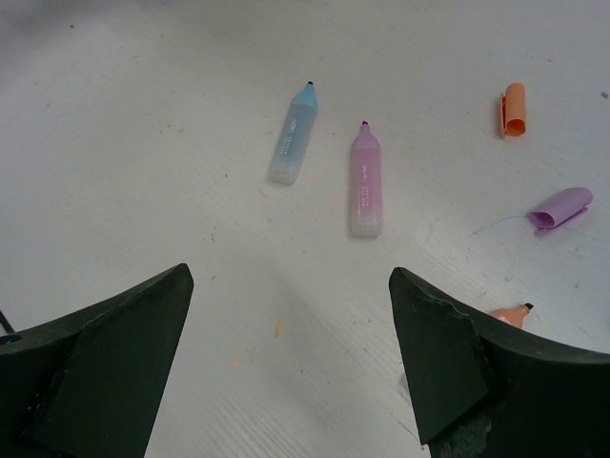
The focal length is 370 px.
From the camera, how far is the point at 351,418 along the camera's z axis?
0.245 meters

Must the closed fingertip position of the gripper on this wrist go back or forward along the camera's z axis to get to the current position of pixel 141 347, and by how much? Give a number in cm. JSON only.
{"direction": "back", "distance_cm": 4.3}

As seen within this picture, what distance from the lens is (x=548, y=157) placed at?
0.996ft

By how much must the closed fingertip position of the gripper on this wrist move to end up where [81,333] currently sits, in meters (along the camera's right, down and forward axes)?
(-0.042, 0.005, -0.069)

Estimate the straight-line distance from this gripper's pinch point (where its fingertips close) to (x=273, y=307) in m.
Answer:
0.132

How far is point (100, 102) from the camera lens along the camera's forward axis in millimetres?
359

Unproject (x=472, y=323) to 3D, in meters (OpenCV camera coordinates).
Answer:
(0.039, 0.021, 0.088)

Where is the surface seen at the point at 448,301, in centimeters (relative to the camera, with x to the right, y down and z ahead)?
(4.0, 1.9, 10.4)

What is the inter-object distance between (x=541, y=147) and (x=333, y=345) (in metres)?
0.237

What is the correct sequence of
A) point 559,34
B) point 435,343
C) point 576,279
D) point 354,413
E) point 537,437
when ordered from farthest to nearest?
1. point 559,34
2. point 576,279
3. point 354,413
4. point 435,343
5. point 537,437

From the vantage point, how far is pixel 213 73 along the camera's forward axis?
14.25 inches

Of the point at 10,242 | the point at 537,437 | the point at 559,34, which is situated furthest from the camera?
the point at 559,34

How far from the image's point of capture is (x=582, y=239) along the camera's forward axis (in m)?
0.277

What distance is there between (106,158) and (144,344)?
0.281 m

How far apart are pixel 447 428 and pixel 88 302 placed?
0.282 m

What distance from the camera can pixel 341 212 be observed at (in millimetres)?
299

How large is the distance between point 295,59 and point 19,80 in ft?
0.931

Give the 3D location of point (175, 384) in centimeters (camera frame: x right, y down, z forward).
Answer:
(-9.1, 10.5, 26.0)

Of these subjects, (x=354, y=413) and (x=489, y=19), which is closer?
(x=354, y=413)

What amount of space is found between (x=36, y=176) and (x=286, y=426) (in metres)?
0.304

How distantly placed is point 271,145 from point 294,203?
2.41 inches

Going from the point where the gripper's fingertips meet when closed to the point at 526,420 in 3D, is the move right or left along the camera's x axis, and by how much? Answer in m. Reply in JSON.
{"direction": "right", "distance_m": 0.043}

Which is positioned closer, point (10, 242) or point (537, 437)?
point (537, 437)

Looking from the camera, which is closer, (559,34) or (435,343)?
(435,343)

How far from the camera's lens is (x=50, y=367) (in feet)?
0.225

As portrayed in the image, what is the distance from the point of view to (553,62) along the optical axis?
339 mm

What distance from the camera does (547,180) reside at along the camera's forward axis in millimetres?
296
